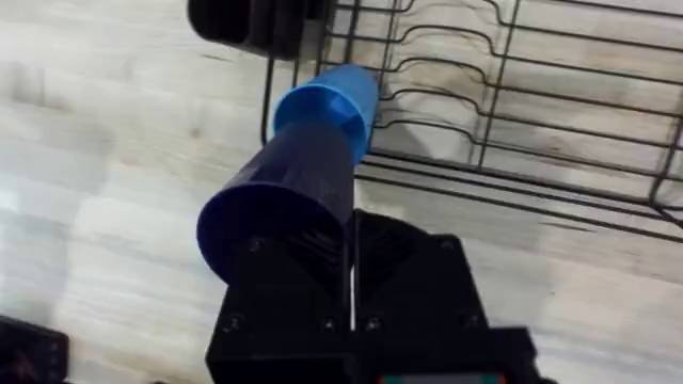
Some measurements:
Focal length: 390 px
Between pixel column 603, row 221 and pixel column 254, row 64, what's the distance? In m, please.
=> They're about 0.383 m apart.
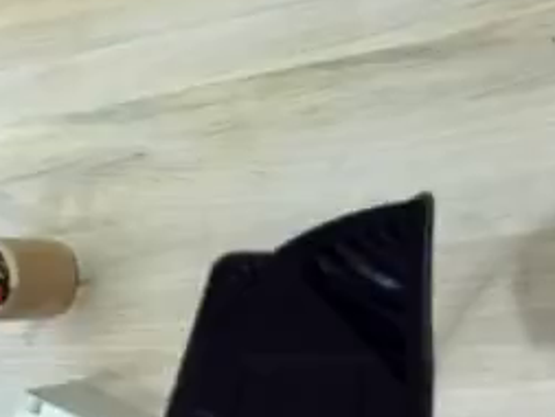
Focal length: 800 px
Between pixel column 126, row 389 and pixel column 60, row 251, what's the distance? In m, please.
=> They're about 0.111 m apart.
